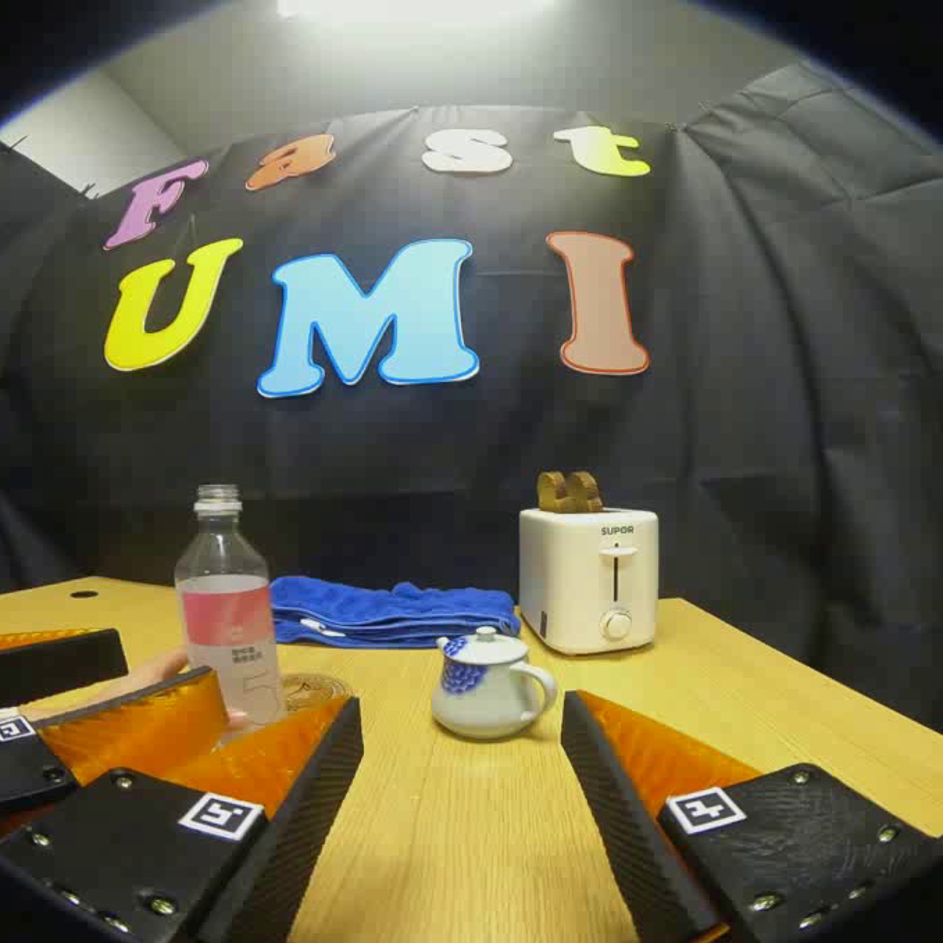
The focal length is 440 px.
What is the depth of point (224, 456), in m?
0.647
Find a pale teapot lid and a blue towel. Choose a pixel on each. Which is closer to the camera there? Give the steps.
Pale teapot lid: at (482, 647), depth ~ 30.2 cm
Blue towel: at (327, 613), depth ~ 52.0 cm
Comparison: 30.2 < 52.0
Closer: pale teapot lid
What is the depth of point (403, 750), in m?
0.266
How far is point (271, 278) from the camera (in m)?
0.638
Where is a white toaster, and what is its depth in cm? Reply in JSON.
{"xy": [586, 592], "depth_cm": 42.2}
